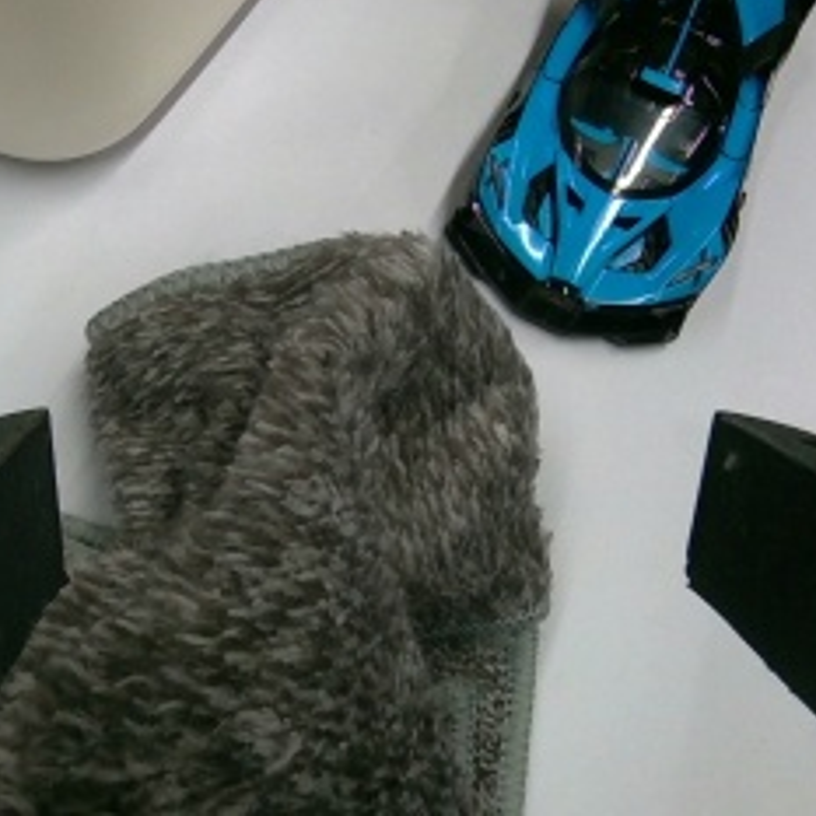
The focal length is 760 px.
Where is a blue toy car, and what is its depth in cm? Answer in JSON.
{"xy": [593, 225], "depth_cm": 19.2}
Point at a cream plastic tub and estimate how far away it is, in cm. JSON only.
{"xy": [26, 61], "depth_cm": 16.4}
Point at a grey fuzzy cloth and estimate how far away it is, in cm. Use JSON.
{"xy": [274, 667], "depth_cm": 9.1}
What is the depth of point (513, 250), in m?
0.192
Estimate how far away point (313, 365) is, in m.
0.114
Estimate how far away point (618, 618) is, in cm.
16.9
